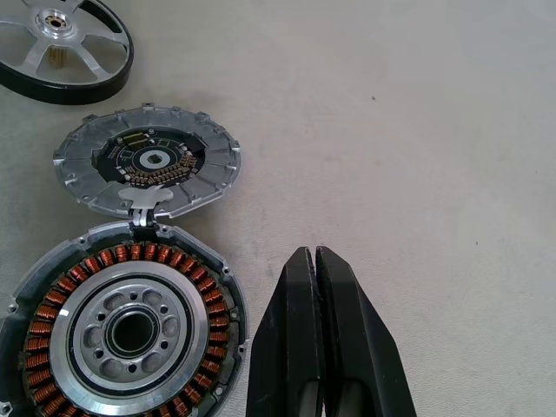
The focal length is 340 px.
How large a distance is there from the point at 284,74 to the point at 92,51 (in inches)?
5.16

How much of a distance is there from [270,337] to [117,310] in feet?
0.309

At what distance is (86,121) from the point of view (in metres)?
0.184

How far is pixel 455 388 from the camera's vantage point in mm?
175

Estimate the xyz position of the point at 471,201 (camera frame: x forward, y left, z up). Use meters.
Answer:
(0.237, -0.138, 0.005)

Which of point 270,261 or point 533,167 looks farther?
point 533,167

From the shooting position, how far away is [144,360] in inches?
5.25

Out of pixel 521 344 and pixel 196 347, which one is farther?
pixel 521 344

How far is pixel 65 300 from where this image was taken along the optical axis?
0.448ft

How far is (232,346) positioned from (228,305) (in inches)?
0.67

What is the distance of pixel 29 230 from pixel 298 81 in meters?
0.196

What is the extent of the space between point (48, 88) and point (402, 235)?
0.225 metres

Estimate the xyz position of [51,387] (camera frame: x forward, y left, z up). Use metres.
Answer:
(0.122, 0.079, -0.064)

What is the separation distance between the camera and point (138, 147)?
0.605 ft

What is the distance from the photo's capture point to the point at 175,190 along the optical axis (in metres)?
0.166

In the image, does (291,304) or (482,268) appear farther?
(482,268)

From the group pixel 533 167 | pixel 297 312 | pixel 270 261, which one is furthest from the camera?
pixel 533 167

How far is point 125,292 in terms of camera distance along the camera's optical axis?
0.141 metres

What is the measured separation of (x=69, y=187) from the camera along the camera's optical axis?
154mm

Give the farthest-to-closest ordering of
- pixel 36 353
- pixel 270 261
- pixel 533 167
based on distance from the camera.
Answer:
1. pixel 533 167
2. pixel 270 261
3. pixel 36 353

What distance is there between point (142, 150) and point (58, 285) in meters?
0.080

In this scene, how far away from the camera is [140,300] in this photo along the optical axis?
140mm

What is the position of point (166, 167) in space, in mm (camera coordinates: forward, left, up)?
(180, 56, 22)
